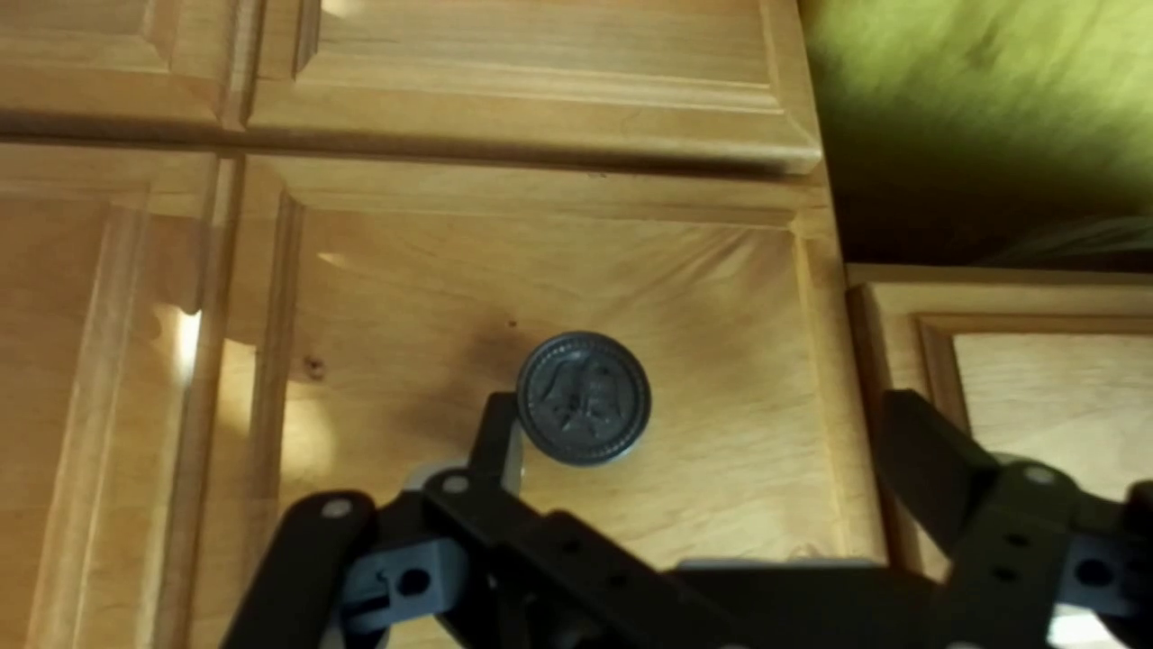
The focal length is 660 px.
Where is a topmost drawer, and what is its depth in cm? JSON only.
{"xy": [685, 289], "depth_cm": 18.3}
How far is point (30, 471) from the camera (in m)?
0.145
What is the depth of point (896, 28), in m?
0.235
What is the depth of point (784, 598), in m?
0.089
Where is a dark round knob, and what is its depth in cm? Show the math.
Position in the image: (583, 398)
Endpoints: (577, 332), (591, 465)
Size in pixels = sqrt((591 - 577)**2 + (465 - 332)**2) = 134 px
True size ~ 3.1 cm
Depth = focal length * true size / size in pixels = 660 * 3.1 / 134 = 15.3 cm
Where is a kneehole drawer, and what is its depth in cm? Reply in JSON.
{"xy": [1062, 388], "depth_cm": 18.5}
